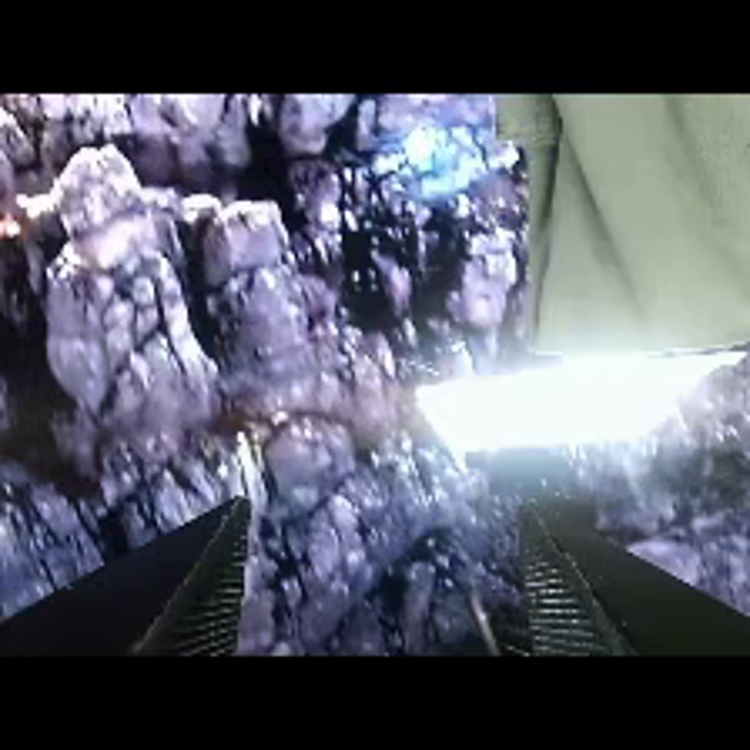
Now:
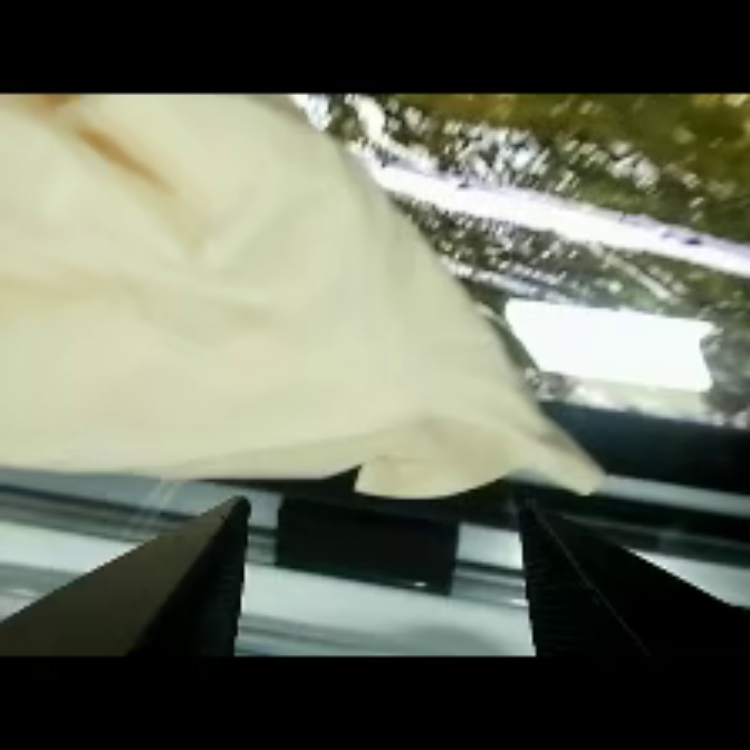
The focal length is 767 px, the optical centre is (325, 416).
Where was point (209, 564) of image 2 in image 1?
on the gripper
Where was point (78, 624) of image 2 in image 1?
on the gripper
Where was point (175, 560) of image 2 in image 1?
on the gripper
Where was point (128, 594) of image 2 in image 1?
on the gripper
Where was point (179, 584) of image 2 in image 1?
on the gripper
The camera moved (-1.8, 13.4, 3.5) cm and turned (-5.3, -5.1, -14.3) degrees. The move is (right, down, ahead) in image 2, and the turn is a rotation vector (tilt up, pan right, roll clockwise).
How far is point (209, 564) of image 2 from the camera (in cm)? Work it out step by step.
Match in image 1: it moves with the camera, so can't triangulate
Depth ~ 14.2 cm
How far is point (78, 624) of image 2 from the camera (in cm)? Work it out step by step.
Match in image 1: it moves with the camera, so can't triangulate
Depth ~ 10.9 cm
